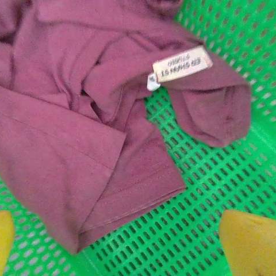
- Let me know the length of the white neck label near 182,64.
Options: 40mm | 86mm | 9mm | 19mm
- 40mm
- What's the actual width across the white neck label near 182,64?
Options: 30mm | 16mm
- 16mm
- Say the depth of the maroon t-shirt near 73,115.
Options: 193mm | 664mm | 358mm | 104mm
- 193mm
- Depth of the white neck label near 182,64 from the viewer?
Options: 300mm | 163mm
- 163mm
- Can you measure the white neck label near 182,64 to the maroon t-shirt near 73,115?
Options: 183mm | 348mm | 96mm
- 96mm
